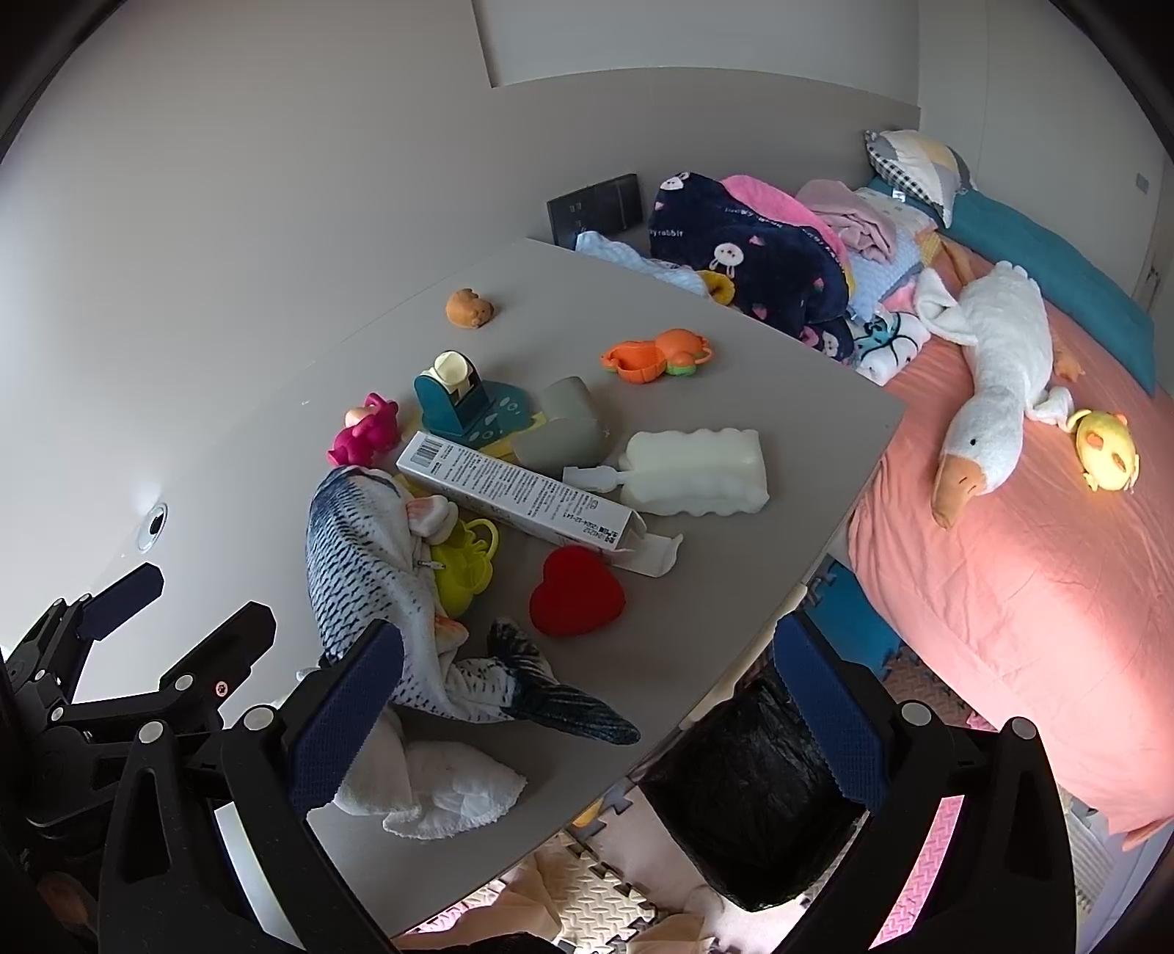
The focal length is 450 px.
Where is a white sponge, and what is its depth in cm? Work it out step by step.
Location: (698, 470)
Edges: (563, 477), (765, 471)
Apparent size = sqrt((765 - 563)**2 + (477 - 471)**2) = 202 px
Physical size ~ 11.5 cm
Distance from the camera = focal length * physical size / apparent size = 450 * 11.5 / 202 = 25.6 cm
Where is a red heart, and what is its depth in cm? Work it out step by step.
Location: (578, 591)
Edges: (563, 637), (596, 552)
Apparent size = sqrt((596 - 563)**2 + (637 - 552)**2) = 91 px
Physical size ~ 4.6 cm
Distance from the camera = focal length * physical size / apparent size = 450 * 4.6 / 91 = 22.7 cm
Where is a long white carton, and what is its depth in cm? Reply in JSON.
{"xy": [518, 489], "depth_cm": 24.1}
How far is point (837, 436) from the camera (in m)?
0.275
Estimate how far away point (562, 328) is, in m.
0.380
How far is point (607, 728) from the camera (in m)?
0.157
